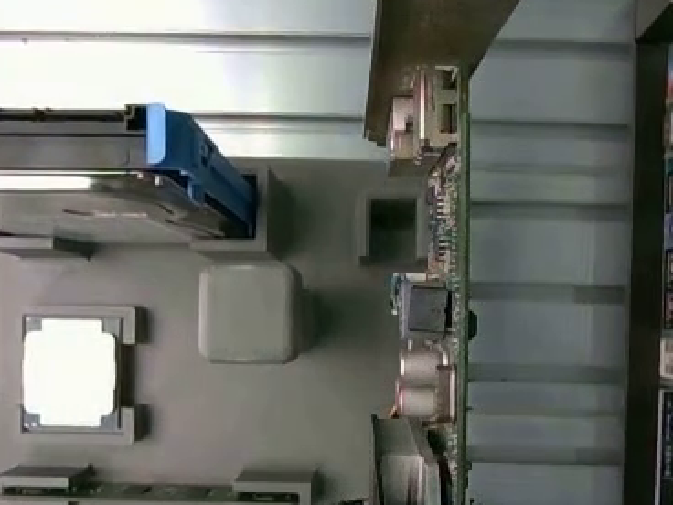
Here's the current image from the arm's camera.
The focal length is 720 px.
Q1. How far does the camera sit from point x=339, y=231? I need it in centimeters. Number only.
A1. 35.1

Q2. What's the camera's distance to the gpu @ x=439, y=335? I need it in centimeters. Number only.
A2. 14.3

Q3. What is the Euclidean distance between point x=92, y=24 and the gpu @ x=439, y=335? I need it in centimeters. Number only.
A3. 30.2

